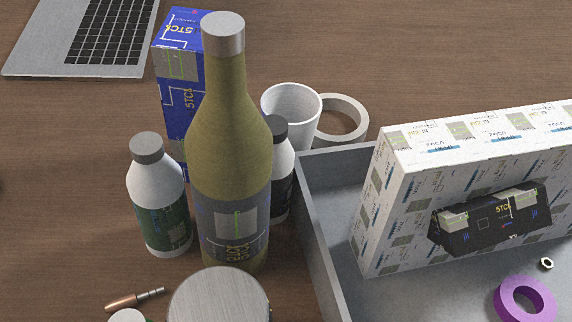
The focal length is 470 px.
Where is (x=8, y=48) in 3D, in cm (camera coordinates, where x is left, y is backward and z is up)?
(44.8, -76.4, 18.2)

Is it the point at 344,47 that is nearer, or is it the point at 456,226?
the point at 456,226

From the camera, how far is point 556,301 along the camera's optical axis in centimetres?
52.3

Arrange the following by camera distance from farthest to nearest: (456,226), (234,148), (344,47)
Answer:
(344,47), (456,226), (234,148)

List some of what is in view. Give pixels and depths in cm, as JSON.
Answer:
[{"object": "bottle", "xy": [159, 197], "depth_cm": 45.0}, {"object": "nut", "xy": [547, 261], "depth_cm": 55.2}]

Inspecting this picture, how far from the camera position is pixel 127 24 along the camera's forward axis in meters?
0.80

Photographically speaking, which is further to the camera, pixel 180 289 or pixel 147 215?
pixel 147 215

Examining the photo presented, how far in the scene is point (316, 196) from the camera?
0.60 m

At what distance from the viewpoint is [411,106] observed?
2.379 feet

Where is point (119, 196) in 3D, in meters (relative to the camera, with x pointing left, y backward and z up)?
(0.207, -0.587, -0.044)

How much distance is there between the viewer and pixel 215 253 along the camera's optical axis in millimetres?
482

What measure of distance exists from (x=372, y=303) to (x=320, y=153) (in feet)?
0.58

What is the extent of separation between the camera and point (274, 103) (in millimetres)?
587

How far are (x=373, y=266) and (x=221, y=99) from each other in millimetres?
262

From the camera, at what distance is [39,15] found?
2.651 ft

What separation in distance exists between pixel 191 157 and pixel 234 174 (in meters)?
0.04

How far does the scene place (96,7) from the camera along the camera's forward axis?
32.70 inches

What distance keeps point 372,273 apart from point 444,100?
34.4cm
